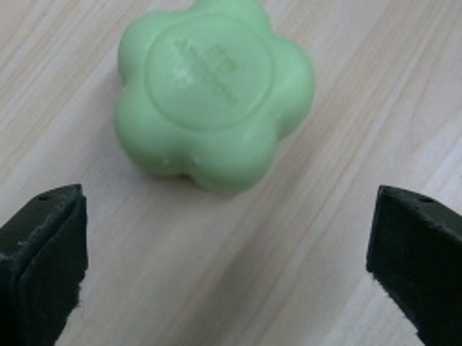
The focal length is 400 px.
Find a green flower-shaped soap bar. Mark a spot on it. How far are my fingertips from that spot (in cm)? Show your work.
Where the fingertips would meet: pixel (227, 210), depth ≈ 11.4 cm
Green flower-shaped soap bar: pixel (218, 78), depth ≈ 11.6 cm
Ahead = object depth - fingertip depth = 11.6 - 11.4 = 0.2 cm
Right of the fingertips ≈ -0.2 cm
Down from the fingertips ≈ -3.8 cm
Total distance = √(ahead² + right² + down²) = √(0.2² + (-0.2)² + (-3.8)²) = 3.8 cm
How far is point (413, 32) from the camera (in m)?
0.15
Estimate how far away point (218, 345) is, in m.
0.14
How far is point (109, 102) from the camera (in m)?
0.16
